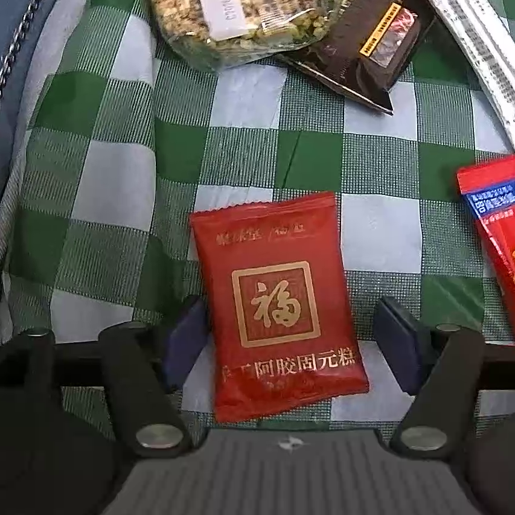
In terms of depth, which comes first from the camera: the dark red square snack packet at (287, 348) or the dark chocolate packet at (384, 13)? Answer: That's the dark red square snack packet.
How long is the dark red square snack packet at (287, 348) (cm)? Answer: I'd put the dark red square snack packet at (287, 348) at 7.7 centimeters.
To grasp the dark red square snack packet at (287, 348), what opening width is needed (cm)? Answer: My estimate is 4.8 centimeters.
